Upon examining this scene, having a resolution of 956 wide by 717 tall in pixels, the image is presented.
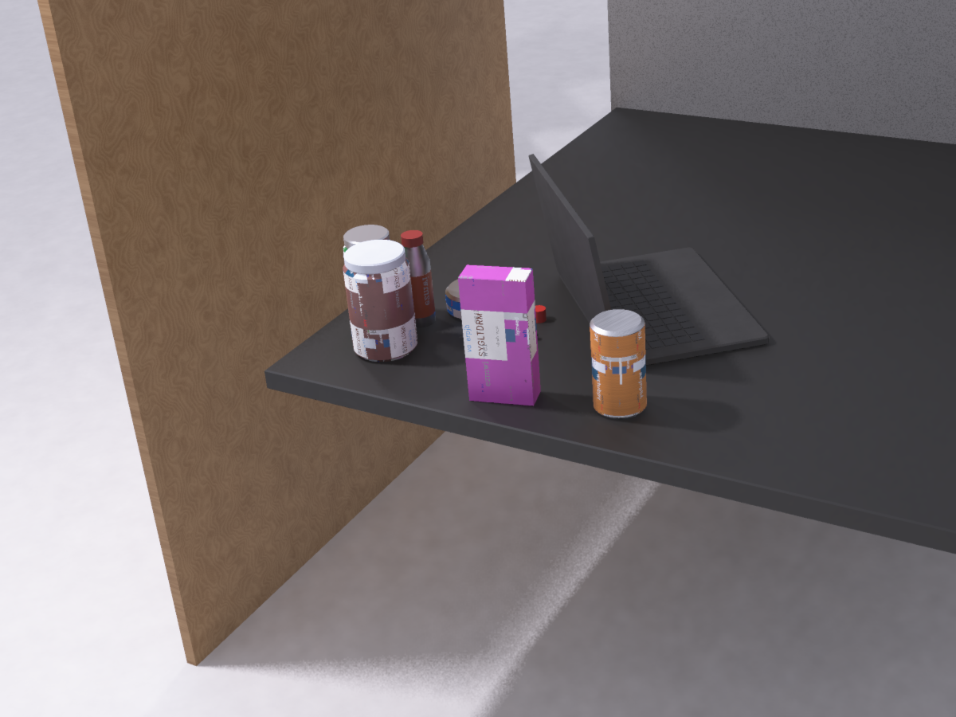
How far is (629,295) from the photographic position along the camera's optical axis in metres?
2.03

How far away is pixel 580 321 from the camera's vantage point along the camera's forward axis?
1996 mm

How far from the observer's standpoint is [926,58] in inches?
95.39

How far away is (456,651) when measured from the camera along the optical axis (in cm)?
232.2

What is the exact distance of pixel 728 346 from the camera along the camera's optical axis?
1883 millimetres

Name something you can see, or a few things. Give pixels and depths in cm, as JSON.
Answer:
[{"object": "bottle", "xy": [420, 278], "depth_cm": 198.1}, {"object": "jar", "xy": [380, 300], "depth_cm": 188.6}]

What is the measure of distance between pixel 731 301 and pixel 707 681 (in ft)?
2.04

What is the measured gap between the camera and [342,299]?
2.51m

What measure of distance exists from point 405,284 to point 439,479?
929 mm

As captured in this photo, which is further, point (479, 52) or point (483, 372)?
point (479, 52)

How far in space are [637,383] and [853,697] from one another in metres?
0.74

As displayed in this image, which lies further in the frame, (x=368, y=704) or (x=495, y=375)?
(x=368, y=704)

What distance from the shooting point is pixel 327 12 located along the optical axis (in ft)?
7.63

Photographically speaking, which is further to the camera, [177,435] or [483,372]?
[177,435]

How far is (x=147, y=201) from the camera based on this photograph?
80.34 inches

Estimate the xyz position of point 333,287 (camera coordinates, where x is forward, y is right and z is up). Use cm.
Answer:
(248.1, -25.0, 12.3)

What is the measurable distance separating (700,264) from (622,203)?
29.0 centimetres

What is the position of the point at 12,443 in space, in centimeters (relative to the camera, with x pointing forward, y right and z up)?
(301.5, -97.9, -17.8)
